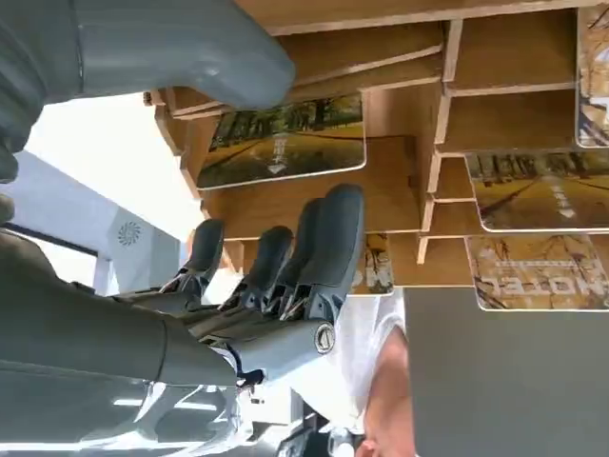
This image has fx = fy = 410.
| distance camera to point (x=514, y=289) (millimeters) | 175 |
| farther from viewpoint the card at (x=286, y=141) vs point (x=367, y=288) | point (x=367, y=288) |
| depth at point (x=364, y=44) (millimeters) | 143 |
| less depth (point (x=540, y=405) vs point (x=319, y=46)) | point (x=319, y=46) |
| camera distance difference point (x=516, y=377) vs point (x=560, y=105) (millimeters) | 143 |
| measured distance the card at (x=286, y=141) to point (x=319, y=46) (millimeters) | 40 |
